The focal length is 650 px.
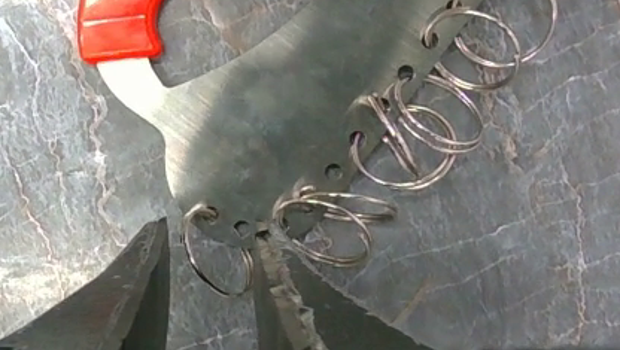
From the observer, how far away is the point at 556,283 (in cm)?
17.5

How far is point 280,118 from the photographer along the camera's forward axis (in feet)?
0.532

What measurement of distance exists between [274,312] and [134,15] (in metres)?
0.090

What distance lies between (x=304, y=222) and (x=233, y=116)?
0.105 ft

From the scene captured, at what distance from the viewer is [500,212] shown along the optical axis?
6.78 inches

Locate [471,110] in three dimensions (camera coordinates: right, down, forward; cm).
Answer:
(4.0, -1.6, 17.0)

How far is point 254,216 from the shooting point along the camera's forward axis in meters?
0.162

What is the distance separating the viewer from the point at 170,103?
0.517ft

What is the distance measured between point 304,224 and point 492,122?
0.177 ft

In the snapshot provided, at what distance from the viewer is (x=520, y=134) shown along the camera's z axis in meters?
0.172

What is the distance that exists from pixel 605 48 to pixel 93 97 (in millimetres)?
130

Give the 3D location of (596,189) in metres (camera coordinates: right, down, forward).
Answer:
(0.072, 0.004, 0.175)

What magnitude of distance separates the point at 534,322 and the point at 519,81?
62mm

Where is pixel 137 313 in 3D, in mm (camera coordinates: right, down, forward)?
(-25, 20, 90)

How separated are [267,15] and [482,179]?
68mm

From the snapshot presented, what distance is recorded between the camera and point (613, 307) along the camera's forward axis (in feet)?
0.583

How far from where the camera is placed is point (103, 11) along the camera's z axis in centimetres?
15.1

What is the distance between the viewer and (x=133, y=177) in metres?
0.159
